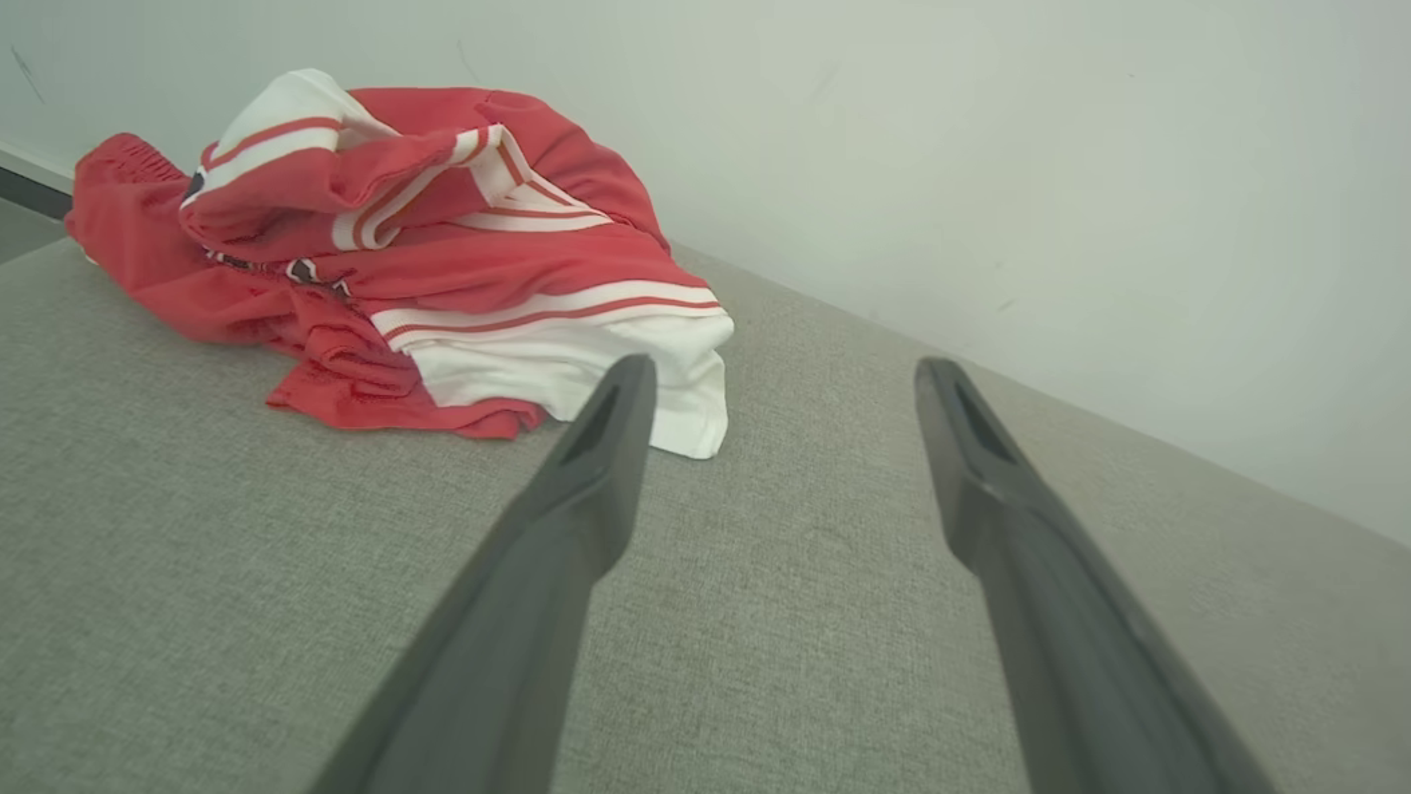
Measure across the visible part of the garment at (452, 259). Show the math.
Real size ≈ 26.6 cm
Opposite edges: (68, 227), (704, 281)
Apparent size = √((704 − 68)² + (281 − 227)²) = 638 px
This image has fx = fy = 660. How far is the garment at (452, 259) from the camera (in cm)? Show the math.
Depth = focal length × real size / apparent size = 660 × 26.6 / 638 = 27.5 cm
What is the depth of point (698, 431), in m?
0.287
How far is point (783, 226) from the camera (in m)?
0.652
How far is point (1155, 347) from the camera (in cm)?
68.5
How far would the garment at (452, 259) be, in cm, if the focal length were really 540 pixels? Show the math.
Depth = focal length × real size / apparent size = 540 × 26.6 / 638 = 22.5 cm
